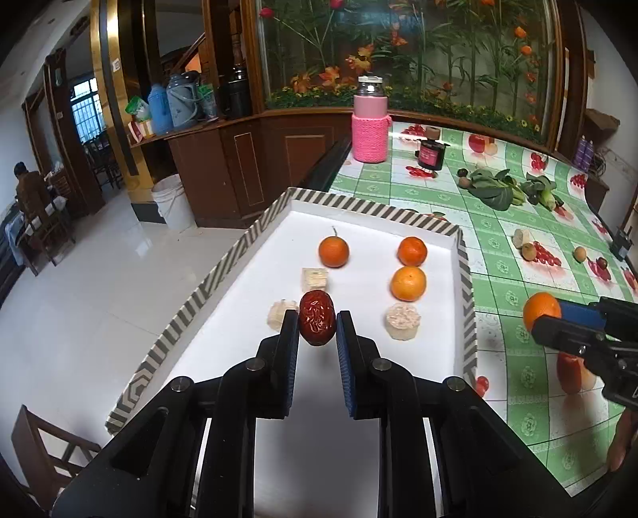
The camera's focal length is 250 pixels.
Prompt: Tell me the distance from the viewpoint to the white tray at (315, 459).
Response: About 12.5 centimetres.

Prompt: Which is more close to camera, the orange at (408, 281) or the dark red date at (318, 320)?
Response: Closer: the dark red date

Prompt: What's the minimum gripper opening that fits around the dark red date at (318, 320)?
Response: Close to 1.8 centimetres.

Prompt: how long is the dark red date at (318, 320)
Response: 2.8 centimetres, roughly.

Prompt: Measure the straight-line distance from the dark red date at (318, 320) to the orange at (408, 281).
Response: My estimate is 12.4 centimetres.

